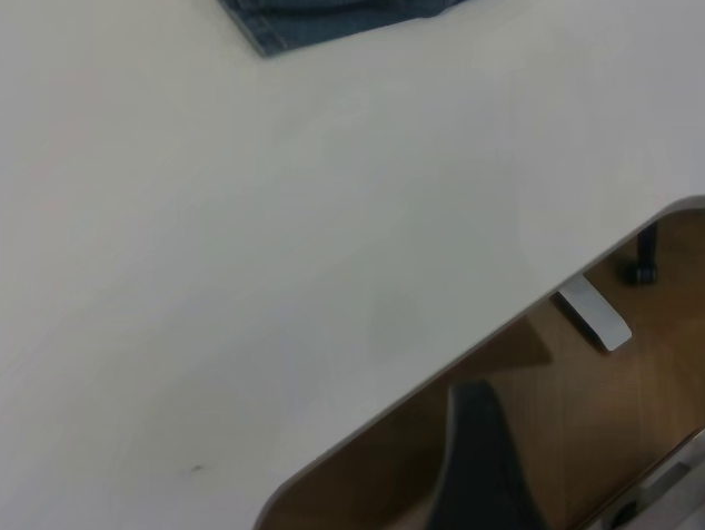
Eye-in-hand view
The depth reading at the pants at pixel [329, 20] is 19.1 inches.
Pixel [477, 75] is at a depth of 19.4 inches.
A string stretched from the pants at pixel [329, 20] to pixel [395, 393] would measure 10.7 inches.
